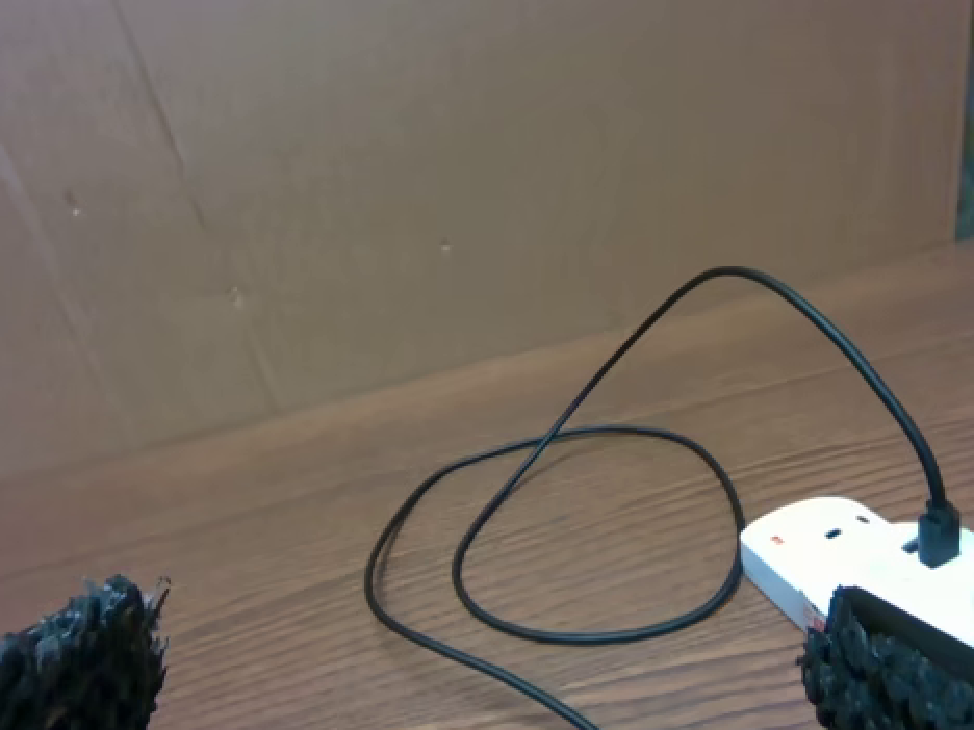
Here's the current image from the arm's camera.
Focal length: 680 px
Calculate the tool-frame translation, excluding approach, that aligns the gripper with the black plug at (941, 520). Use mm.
Right by 157 millimetres; down by 76 millimetres
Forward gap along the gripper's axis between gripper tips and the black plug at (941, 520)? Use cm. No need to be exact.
About 12 centimetres
